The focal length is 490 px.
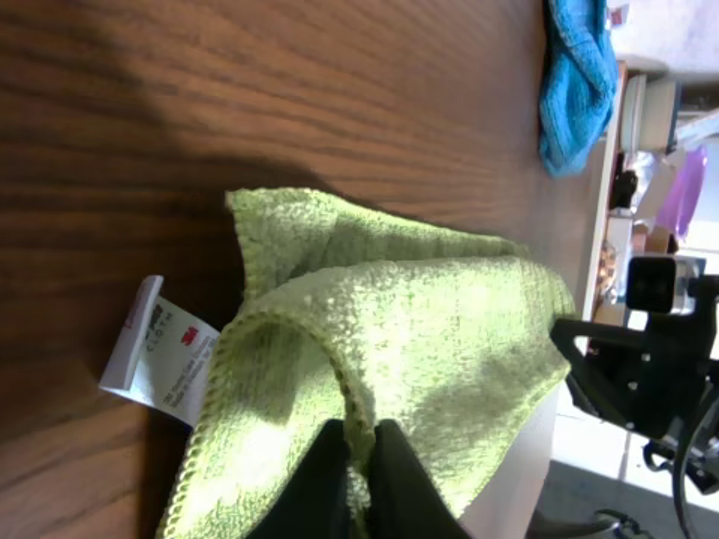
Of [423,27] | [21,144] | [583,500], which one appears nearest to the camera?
[21,144]

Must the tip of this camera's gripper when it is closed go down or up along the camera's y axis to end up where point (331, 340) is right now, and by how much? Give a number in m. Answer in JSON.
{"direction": "up", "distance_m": 0.019}

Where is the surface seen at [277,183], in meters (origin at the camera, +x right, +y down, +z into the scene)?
(-0.022, -0.023, 0.133)

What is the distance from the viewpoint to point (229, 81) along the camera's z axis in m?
0.11

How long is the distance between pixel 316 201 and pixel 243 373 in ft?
0.18

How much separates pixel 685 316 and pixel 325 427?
34.4cm

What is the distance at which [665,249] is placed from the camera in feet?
5.38

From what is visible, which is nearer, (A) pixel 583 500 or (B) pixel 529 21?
(B) pixel 529 21

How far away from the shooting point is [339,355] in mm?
96

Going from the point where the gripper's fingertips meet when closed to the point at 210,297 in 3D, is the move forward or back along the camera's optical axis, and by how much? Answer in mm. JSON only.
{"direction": "forward", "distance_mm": 22}

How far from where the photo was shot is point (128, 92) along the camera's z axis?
92 millimetres

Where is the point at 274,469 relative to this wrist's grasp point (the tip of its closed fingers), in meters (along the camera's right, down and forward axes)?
(-0.020, 0.016, 0.027)

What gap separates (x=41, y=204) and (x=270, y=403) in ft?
0.21

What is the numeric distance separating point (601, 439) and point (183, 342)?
3666mm

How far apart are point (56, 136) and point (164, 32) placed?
1.25 inches

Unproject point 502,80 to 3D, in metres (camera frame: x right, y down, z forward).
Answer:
(0.089, -0.118, 0.302)

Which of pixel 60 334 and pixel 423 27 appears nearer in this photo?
pixel 60 334

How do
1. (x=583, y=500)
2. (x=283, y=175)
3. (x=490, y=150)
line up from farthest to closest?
(x=583, y=500) → (x=490, y=150) → (x=283, y=175)

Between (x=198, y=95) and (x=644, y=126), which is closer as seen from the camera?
(x=198, y=95)

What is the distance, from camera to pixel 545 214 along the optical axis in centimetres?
50.0

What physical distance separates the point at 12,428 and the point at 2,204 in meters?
0.04

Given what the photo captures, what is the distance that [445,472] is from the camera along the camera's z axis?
0.499 ft

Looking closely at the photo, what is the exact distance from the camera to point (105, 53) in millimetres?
87

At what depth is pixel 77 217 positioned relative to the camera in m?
0.09

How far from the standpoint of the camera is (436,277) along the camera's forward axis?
0.612ft

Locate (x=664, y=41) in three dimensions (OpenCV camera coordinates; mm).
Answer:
(578, -434, 920)

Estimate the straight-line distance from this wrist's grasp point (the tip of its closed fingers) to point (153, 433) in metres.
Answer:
0.05
